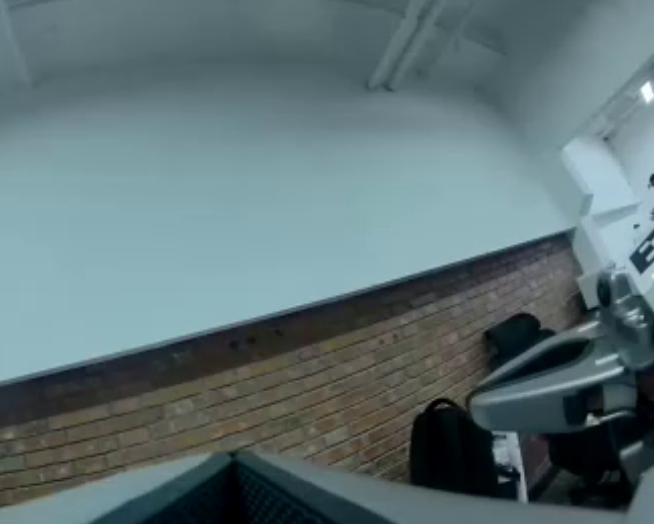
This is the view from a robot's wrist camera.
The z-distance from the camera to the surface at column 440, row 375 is 142.2 centimeters.
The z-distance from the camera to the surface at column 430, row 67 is 258.7 centimeters.
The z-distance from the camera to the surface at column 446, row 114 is 240.8 centimeters.
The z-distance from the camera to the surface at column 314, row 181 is 143.3 centimeters.
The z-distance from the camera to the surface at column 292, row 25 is 174.2 centimeters.
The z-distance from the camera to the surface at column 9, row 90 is 100.4 centimeters.
